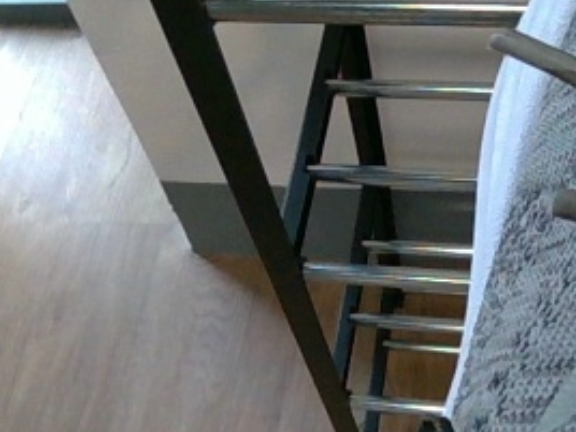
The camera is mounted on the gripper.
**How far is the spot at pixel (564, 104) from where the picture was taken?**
Its depth is about 10.7cm.

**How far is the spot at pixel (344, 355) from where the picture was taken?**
Its depth is about 53.9cm.

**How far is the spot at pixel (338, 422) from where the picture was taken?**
Its depth is about 52.6cm.

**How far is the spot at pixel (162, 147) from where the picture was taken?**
Its depth is about 66.7cm.

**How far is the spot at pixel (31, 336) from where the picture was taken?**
Its depth is about 82.2cm.

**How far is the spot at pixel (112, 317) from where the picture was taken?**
Its depth is about 81.2cm.

